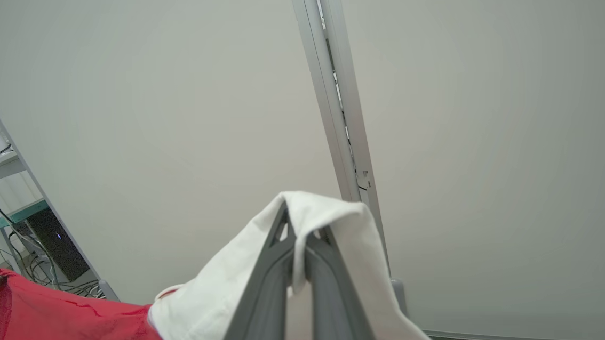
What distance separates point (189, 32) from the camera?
49.1cm

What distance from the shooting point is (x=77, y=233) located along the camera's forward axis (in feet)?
3.020

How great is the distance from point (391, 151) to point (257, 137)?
0.263 meters

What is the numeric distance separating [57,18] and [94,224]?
0.628m

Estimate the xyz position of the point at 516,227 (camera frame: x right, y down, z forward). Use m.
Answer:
(0.371, 0.100, 0.458)

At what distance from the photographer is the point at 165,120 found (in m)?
0.593

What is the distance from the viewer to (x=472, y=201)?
46.6 centimetres

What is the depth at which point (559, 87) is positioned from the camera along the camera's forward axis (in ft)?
1.179

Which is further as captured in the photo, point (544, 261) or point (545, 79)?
point (544, 261)

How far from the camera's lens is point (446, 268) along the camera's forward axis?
1.765 feet

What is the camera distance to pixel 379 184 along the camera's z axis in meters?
0.513

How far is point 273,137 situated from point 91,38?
0.481 m

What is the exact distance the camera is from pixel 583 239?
1.403 feet

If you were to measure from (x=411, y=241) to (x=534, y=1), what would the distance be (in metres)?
0.432

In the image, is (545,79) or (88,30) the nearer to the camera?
(545,79)

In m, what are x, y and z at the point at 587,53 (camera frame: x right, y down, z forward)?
(0.381, -0.156, 0.333)

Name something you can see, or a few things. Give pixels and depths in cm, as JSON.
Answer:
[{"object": "metal rack", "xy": [7, 168], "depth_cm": 85.0}]

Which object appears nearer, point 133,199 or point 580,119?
point 580,119
